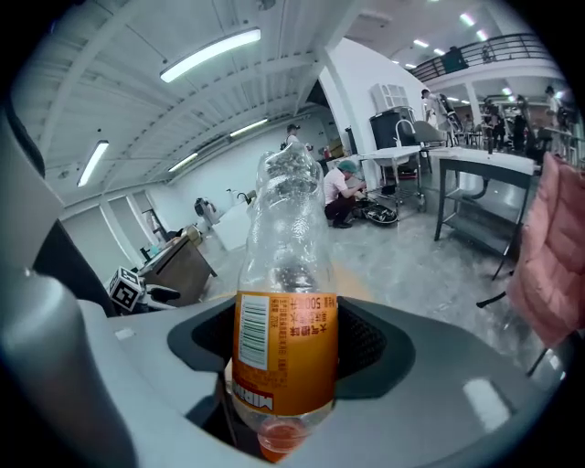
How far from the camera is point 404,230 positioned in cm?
123.9

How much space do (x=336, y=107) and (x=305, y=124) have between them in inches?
87.42

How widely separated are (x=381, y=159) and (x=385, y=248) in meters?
1.002

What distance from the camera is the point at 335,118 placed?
2.321m

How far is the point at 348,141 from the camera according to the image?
249.2 cm

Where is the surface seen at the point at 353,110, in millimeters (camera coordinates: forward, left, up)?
(1545, -918, 1745)

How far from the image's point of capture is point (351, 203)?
1.573m

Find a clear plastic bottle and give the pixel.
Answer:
(282, 273)

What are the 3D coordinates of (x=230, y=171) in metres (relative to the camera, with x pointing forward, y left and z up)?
(4.179, 1.966, 1.921)

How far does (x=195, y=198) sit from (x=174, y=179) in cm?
108.8

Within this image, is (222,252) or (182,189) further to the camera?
(182,189)

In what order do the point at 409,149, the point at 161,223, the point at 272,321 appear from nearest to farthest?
the point at 272,321 < the point at 409,149 < the point at 161,223

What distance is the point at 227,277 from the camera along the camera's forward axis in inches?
69.36

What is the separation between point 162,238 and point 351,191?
586.2cm

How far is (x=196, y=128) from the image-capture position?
2649 millimetres

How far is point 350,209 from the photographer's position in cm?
163.2

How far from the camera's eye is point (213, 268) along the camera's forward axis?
2.154 meters

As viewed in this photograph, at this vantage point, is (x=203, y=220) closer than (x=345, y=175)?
No
